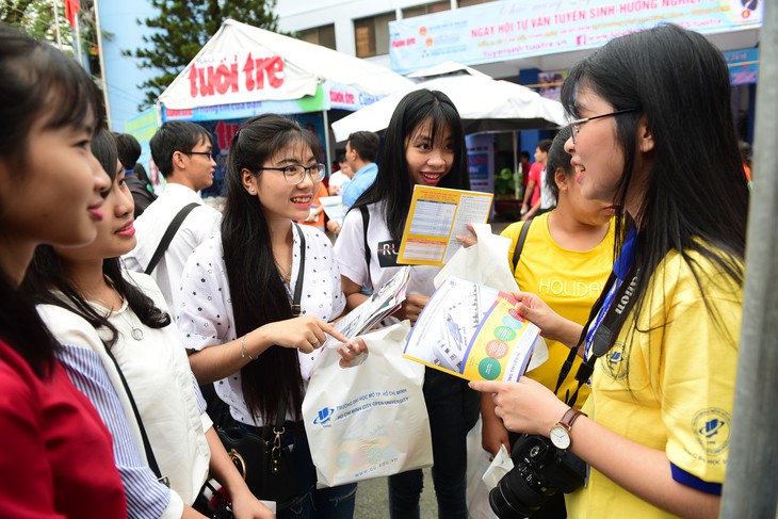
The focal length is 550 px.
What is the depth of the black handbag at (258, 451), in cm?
170.7
